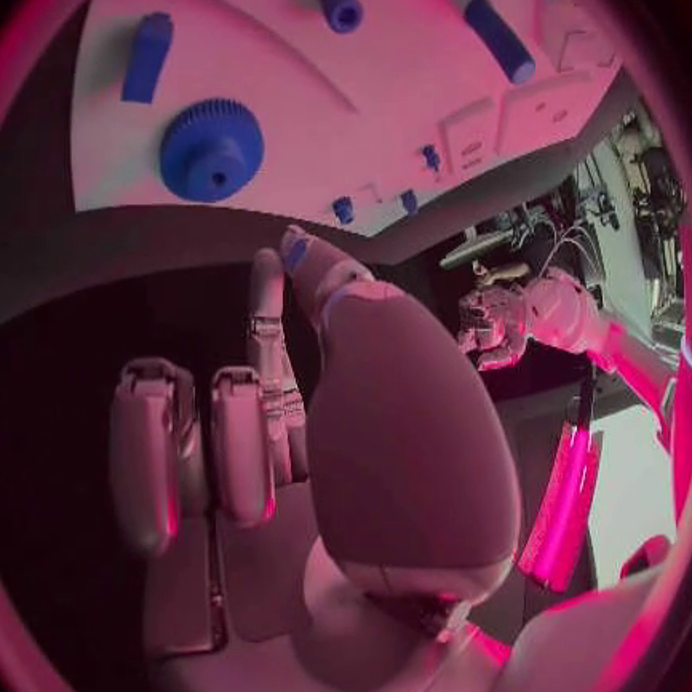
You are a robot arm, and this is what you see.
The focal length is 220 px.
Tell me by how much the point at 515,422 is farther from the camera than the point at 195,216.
My estimate is 178.2 centimetres.

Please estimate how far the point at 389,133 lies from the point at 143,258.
Roughly 22.7 centimetres.

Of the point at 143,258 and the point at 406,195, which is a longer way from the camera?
The point at 406,195, it's more distant.

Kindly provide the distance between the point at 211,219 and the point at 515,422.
About 274.9 centimetres apart.

